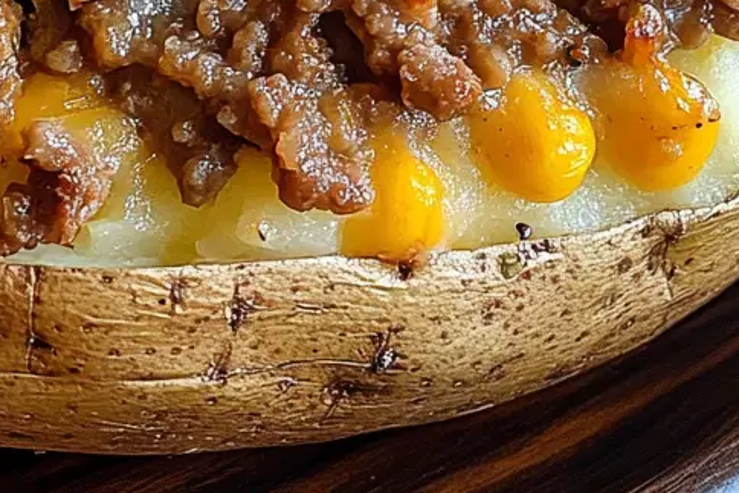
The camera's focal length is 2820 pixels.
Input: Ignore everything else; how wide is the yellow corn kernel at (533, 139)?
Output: Around 11 millimeters
